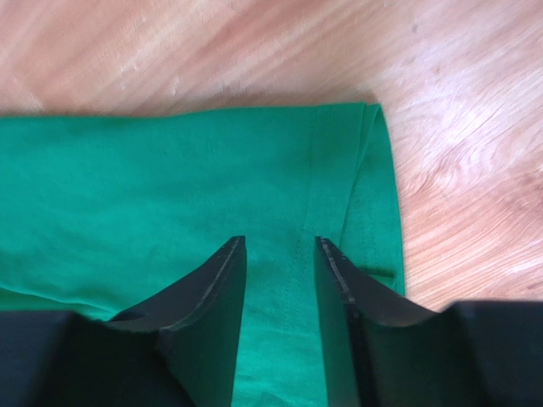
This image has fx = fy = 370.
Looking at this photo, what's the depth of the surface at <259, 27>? The depth is 156mm.
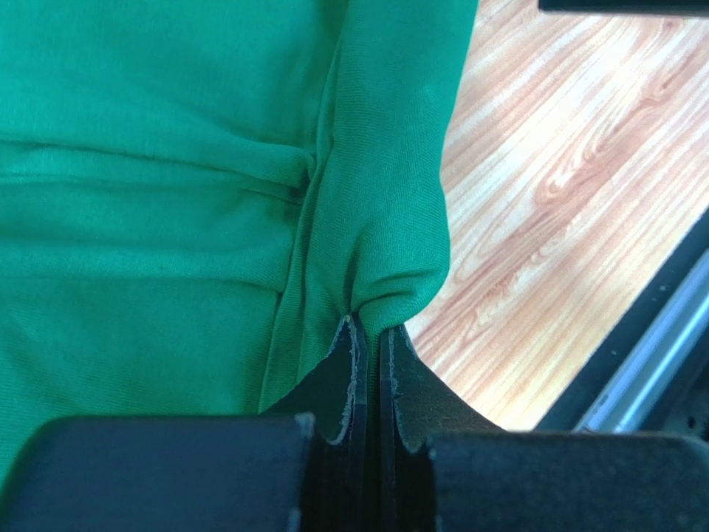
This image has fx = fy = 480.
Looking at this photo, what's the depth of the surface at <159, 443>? The depth is 33mm.
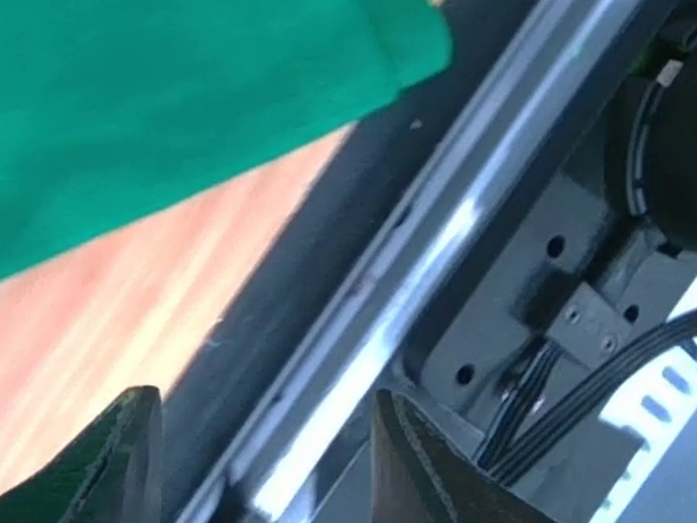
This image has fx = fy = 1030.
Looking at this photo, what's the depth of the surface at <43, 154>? The depth is 199mm.
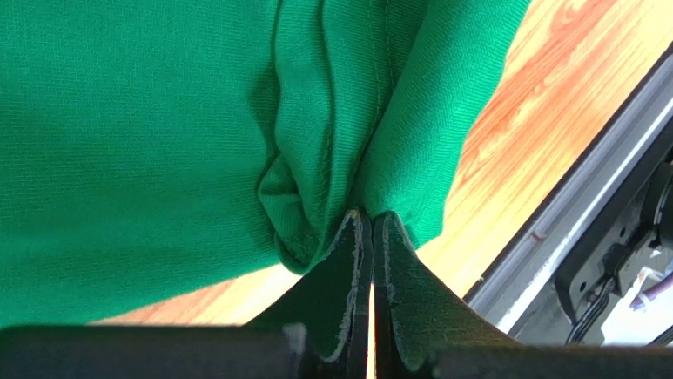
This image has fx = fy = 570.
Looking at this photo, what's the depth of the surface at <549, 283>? The depth is 292mm.
